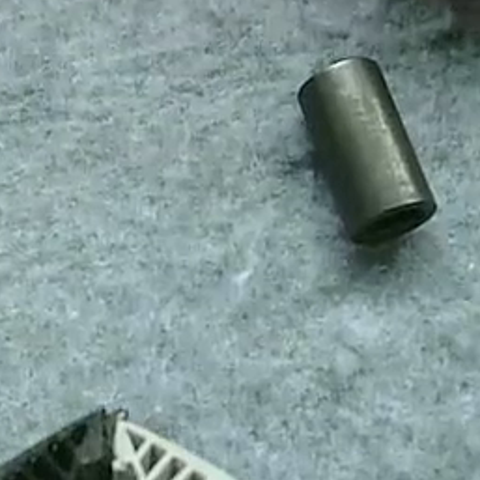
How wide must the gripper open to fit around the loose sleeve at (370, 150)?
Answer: About 0.7 in.
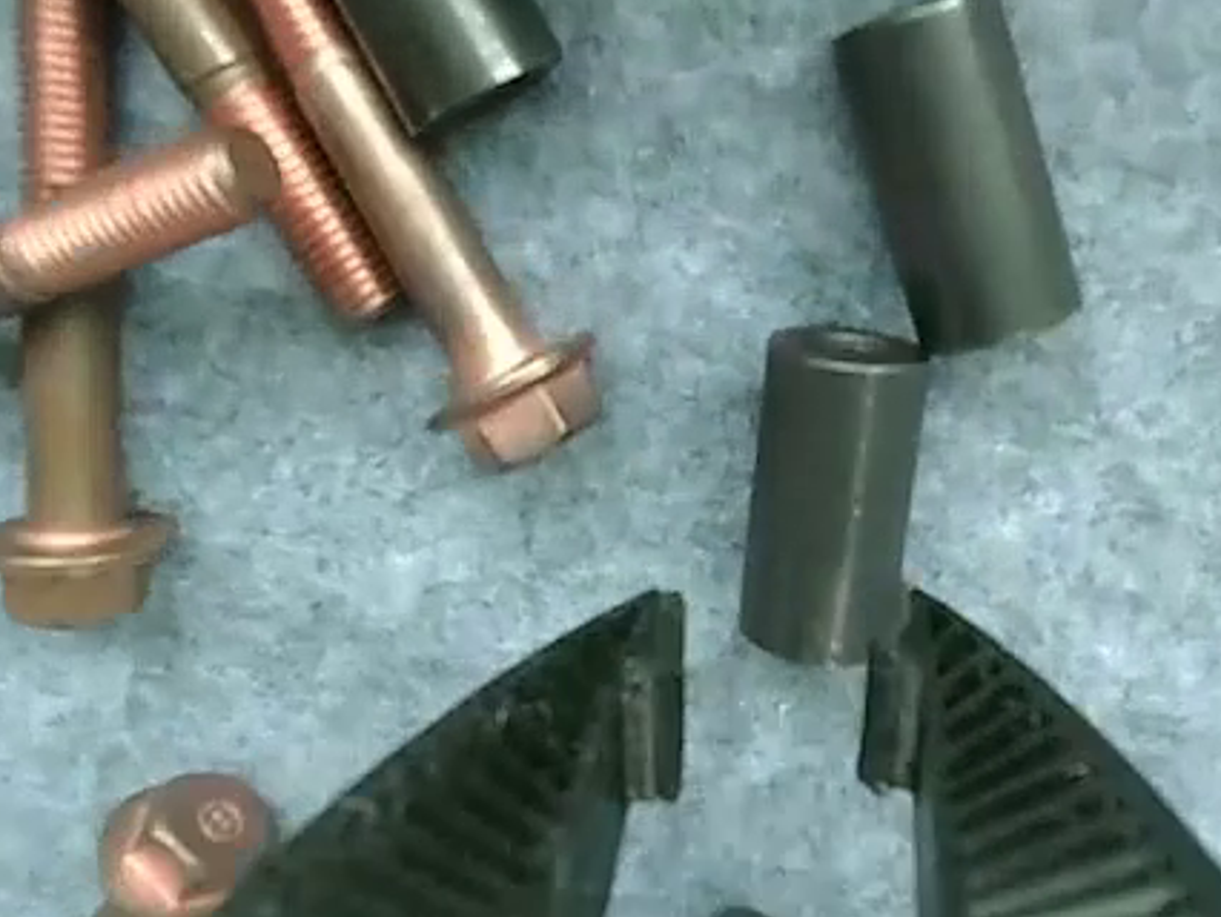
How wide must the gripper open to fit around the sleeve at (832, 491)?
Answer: About 0.7 in.
